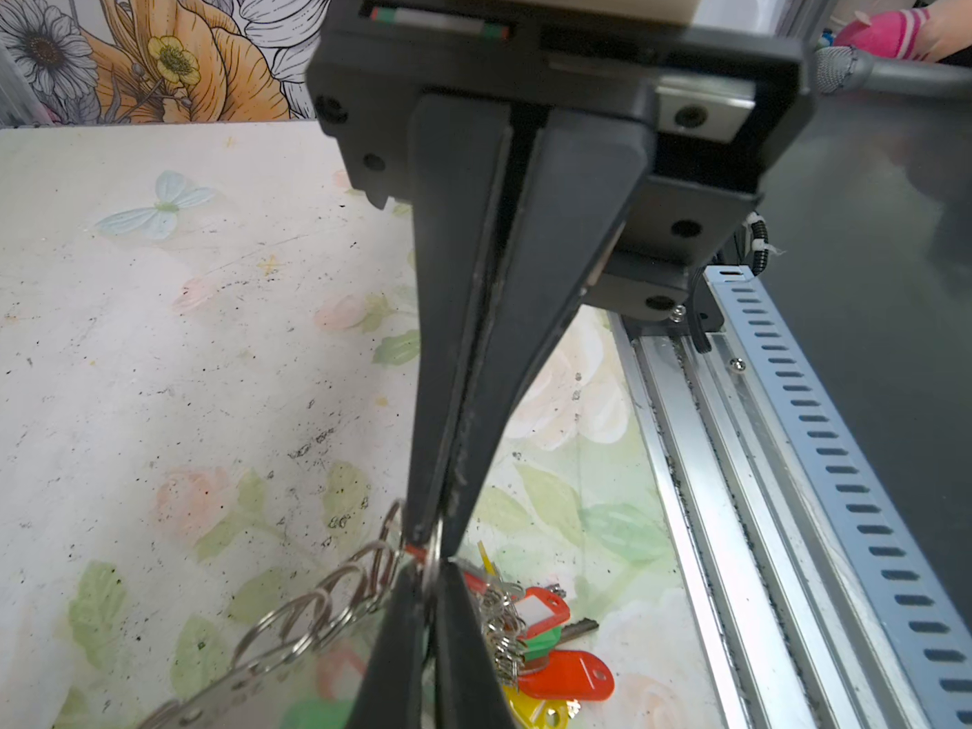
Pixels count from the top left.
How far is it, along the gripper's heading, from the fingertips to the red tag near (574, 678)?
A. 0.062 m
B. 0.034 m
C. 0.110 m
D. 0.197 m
A. 0.062 m

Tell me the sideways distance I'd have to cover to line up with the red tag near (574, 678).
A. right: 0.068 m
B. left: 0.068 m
A. right: 0.068 m

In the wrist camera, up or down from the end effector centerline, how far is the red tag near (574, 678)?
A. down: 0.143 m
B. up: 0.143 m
A. down: 0.143 m

